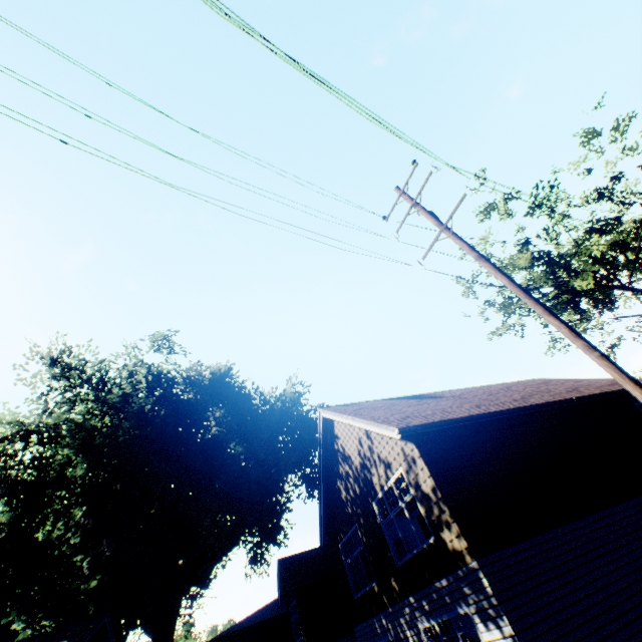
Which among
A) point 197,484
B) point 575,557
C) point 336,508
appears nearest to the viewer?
point 575,557

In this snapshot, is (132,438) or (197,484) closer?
(132,438)

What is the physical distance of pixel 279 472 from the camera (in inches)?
1216

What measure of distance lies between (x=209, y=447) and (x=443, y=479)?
25.0 m

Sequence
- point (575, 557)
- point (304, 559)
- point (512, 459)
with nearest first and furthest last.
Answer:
point (575, 557) → point (512, 459) → point (304, 559)

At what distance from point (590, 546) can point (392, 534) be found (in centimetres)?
1055

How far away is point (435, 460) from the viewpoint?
943cm

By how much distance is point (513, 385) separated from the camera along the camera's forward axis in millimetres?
18719

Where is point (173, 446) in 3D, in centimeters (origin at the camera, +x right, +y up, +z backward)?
(-1272, -1082, -2759)

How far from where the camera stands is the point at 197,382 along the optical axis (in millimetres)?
30000

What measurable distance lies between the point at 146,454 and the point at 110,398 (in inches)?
215

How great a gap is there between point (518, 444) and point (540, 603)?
170 inches

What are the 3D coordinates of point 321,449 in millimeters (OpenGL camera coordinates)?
(25, -6406, -15953)

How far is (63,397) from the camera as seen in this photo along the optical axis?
24.7m

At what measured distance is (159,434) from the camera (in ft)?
88.8

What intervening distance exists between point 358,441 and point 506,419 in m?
5.48

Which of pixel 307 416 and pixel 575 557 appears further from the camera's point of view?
pixel 307 416

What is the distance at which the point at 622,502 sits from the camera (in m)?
9.77

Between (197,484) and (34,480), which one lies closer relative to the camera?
(34,480)

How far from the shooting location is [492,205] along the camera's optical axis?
23.5 metres

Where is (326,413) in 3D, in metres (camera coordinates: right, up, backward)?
(0.26, -4.39, -15.19)

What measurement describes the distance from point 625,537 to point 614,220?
2102 centimetres

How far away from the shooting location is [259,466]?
106ft
